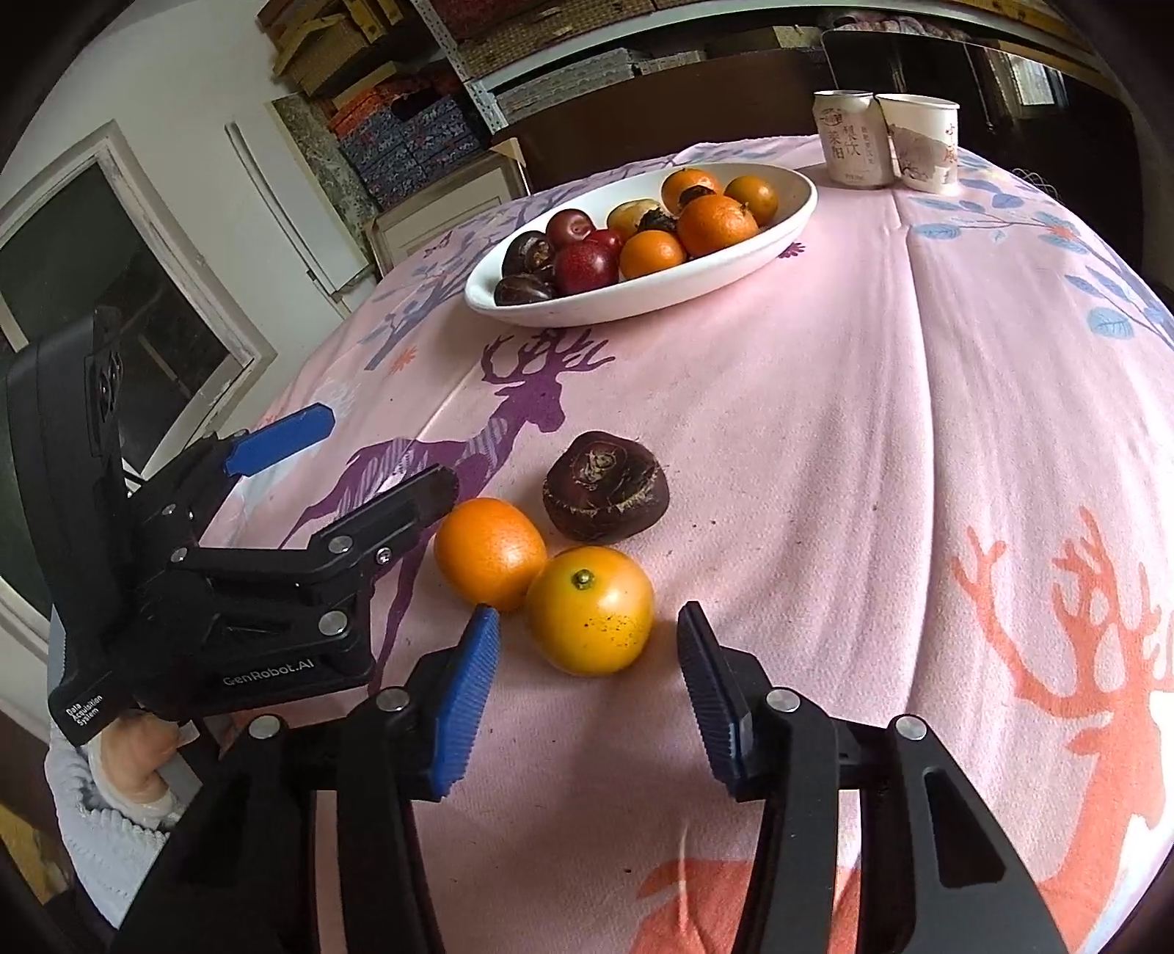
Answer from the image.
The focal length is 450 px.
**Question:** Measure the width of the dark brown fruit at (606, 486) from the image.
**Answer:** approximately 4.0 cm

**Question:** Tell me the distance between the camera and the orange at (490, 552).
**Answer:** approximately 14.0 cm

